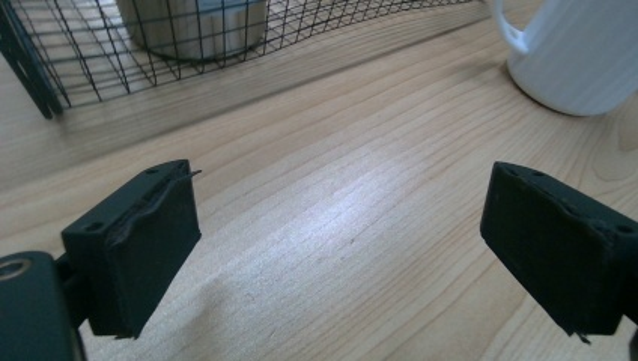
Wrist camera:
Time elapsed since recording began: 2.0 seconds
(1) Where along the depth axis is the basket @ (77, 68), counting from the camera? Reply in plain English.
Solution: Roughly 179 millimetres.
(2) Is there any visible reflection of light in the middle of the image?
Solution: Yes, a soft, pale reflection of light is visible near the middle of the image.
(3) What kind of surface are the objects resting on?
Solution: The objects are resting on a light surface with a wood-grain pattern.
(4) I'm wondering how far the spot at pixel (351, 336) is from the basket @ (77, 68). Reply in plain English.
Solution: 198 millimetres
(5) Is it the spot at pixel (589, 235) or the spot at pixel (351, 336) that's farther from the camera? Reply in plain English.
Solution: The spot at pixel (351, 336) is farther.
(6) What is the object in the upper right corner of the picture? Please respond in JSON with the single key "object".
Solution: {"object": "white vessel with a handle"}
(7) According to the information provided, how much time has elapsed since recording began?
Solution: The elapsed time since recording began is 2.0 seconds.
